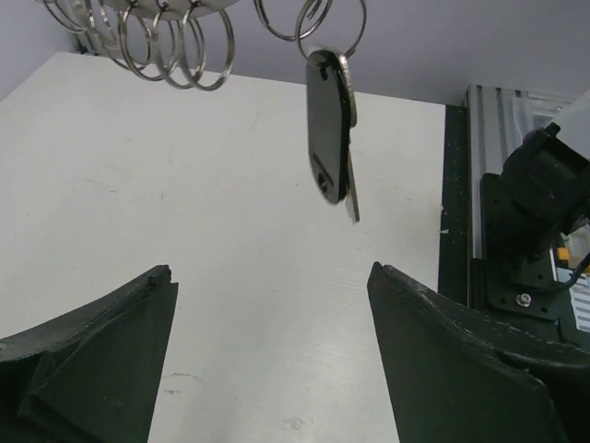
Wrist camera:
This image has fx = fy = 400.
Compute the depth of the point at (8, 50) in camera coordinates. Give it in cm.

63 cm.

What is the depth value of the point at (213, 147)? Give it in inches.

22 in.

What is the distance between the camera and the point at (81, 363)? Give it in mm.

75 mm.

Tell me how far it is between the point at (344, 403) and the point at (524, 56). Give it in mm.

571 mm.

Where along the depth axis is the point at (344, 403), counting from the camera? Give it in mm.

360 mm.

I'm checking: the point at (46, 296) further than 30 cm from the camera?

Yes.

